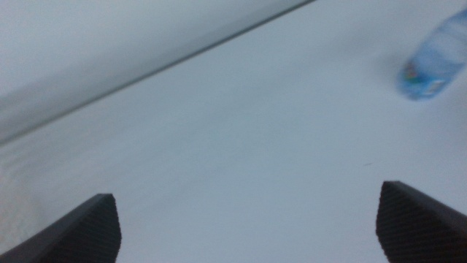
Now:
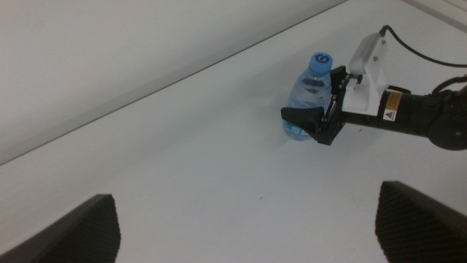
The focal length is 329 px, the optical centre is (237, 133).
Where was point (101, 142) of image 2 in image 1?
[190, 89]
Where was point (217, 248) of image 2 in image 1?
[317, 216]
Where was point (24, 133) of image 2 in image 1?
[109, 73]
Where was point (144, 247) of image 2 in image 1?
[241, 205]
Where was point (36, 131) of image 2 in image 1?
[120, 72]
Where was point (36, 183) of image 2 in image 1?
[127, 128]
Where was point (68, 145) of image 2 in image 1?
[155, 91]
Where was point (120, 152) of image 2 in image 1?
[210, 102]
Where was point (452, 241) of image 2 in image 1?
on the gripper
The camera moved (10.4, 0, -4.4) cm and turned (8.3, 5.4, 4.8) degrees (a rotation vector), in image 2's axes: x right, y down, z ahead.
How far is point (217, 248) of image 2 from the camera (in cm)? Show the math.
In image 1: (317, 216)
Lens distortion: small
Corrected for the turn = (317, 216) rotated by (-8.3, -5.4, -4.8) degrees = (297, 261)
Disparity in x = 297 - 217 = 80 px
Pixels from centre = 297 - 237 = 60 px
Depth = (focal length × move right - pixels from centre × move ahead) / disparity = (329 × 10.4 - 60 × (-4.4)) / 80 = (3421.6 - (-264)) / 80 = 3685.6 / 80 = 46.1 cm
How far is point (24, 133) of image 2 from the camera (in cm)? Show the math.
In image 1: (109, 73)
Lens distortion: small
Corrected for the turn = (109, 73) rotated by (-8.3, -5.4, -4.8) degrees = (71, 132)
Disparity in x = 71 - 24 = 47 px
Pixels from centre = 71 - 237 = -166 px
Depth = (focal length × move right - pixels from centre × move ahead) / disparity = (329 × 10.4 - (-166) × (-4.4)) / 47 = (3421.6 - 730.4) / 47 = 2691.2 / 47 = 57.3 cm
